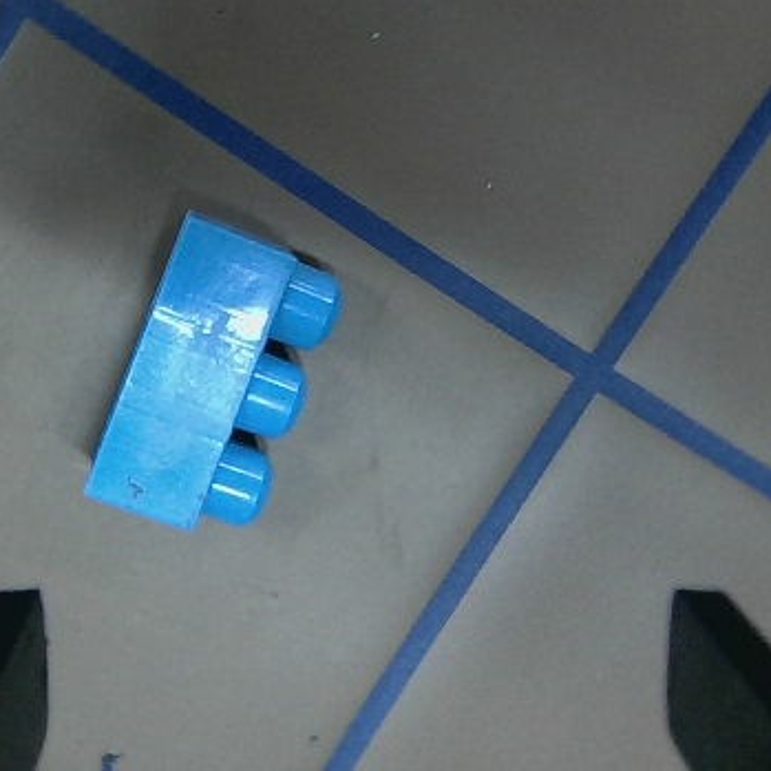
Should the end effector go left or right so it's aligned with the blue block at (206, 378)? Left
Project the fingertip-to-blue block at (206, 378) vector onto the approach axis: how long is it, in meters? 0.162 metres
